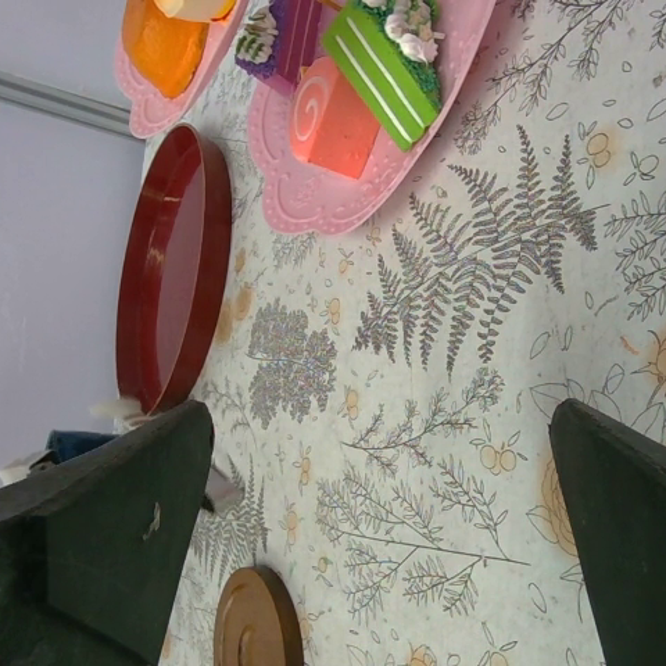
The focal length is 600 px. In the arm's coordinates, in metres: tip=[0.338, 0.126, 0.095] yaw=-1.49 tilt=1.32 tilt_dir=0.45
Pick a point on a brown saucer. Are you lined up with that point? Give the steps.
Brown saucer: at (258, 630)
Where the gripper would land, going straight down: (604, 433)
Error right in the image ≈ -0.247 m
Error up in the image ≈ -0.100 m
Image right, in the arm's axes = (cos(yaw), sin(yaw)) = (cos(-1.49), sin(-1.49)) = (0.081, -0.997)
Image up, in the arm's axes = (-sin(yaw), cos(yaw)) = (0.997, 0.081)
Move = error right × image right + error up × image up = -0.247 × (0.081, -0.997) + (-0.100) × (0.997, 0.081) = (-0.120, 0.238) m
Goal = tip + move = (0.338, 0.126) + (-0.120, 0.238) = (0.218, 0.364) m
Length of the move = √((-0.120)² + 0.238²) = 0.267 m
Lined up (within 0.02 m)? 0.267 ≥ 0.02, so no
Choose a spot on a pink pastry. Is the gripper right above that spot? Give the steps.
Pink pastry: at (332, 124)
Where the gripper would land, going straight down: (604, 433)
Error right in the image ≈ -0.124 m
Error up in the image ≈ 0.172 m
Image right, in the arm's axes = (cos(yaw), sin(yaw)) = (cos(-1.49), sin(-1.49)) = (0.081, -0.997)
Image up, in the arm's axes = (-sin(yaw), cos(yaw)) = (0.997, 0.081)
Move = error right × image right + error up × image up = -0.124 × (0.081, -0.997) + 0.172 × (0.997, 0.081) = (0.161, 0.138) m
Goal = tip + move = (0.338, 0.126) + (0.161, 0.138) = (0.499, 0.264) m
Length of the move = √(0.161² + 0.138²) = 0.212 m
Lined up (within 0.02 m)? 0.212 ≥ 0.02, so no
